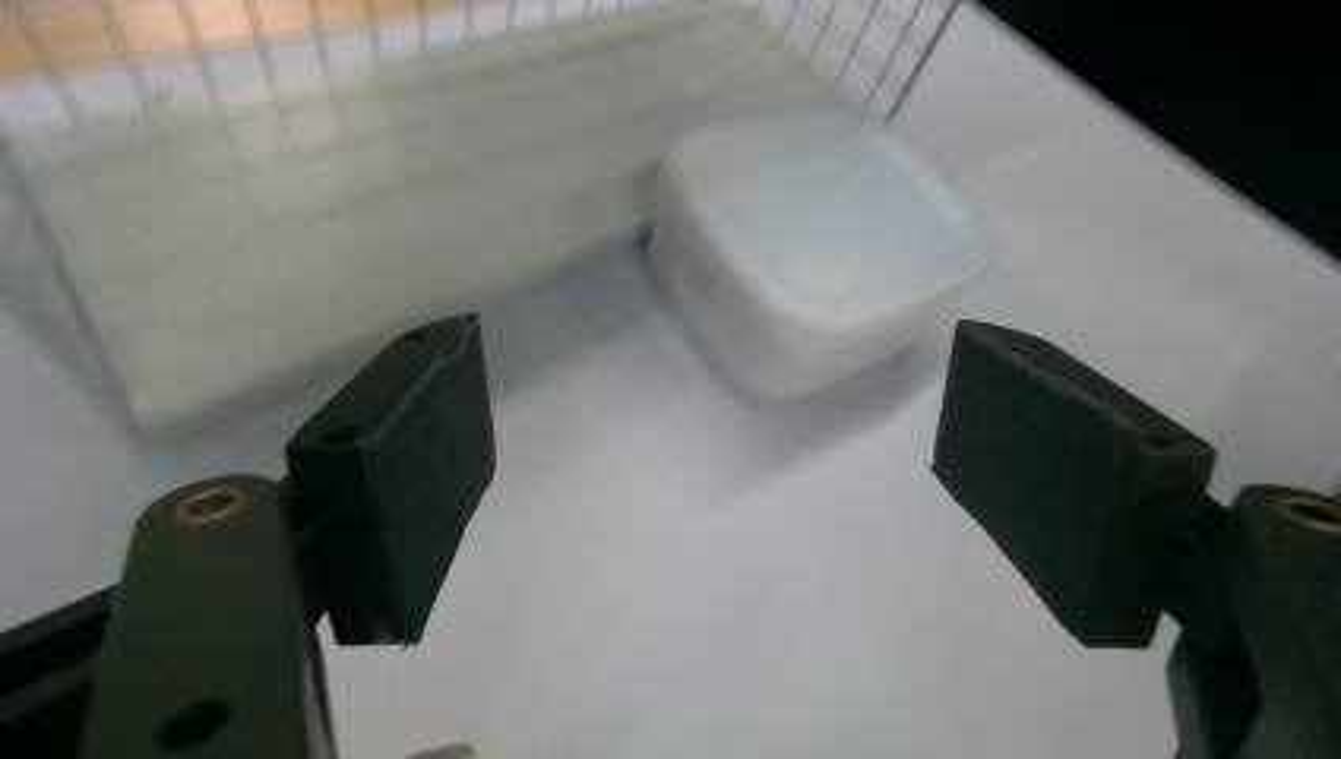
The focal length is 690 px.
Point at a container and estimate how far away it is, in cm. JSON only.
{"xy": [823, 251], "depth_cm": 26.0}
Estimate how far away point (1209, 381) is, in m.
0.368
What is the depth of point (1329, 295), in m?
0.443
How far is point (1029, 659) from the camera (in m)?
0.255
